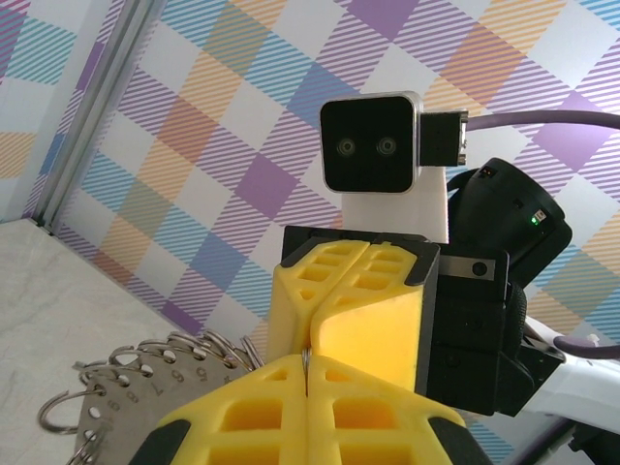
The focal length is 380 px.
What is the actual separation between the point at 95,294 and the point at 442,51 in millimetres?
686

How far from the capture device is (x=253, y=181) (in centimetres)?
68.1

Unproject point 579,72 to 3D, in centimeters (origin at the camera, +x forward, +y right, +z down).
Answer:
(55.6, 40.7, -23.9)

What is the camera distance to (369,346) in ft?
0.333

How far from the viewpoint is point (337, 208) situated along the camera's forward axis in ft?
2.185

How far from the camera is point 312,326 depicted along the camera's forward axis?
0.097 metres

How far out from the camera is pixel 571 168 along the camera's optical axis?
0.589m

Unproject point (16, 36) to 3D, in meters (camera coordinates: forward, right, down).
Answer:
(0.499, -0.380, -0.261)

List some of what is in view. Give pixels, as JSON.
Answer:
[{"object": "flat metal tag", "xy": [146, 392]}]

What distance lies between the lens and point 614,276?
615mm

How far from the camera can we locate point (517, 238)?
21.8 cm

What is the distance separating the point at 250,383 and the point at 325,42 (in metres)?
0.632

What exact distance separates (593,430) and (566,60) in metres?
0.497

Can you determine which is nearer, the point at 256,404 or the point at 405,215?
the point at 256,404

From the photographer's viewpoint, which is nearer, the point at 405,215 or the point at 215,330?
the point at 405,215

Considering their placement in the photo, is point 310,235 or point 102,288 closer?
point 310,235

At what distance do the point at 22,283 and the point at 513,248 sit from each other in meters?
0.656

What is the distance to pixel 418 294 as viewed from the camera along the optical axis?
0.109 m
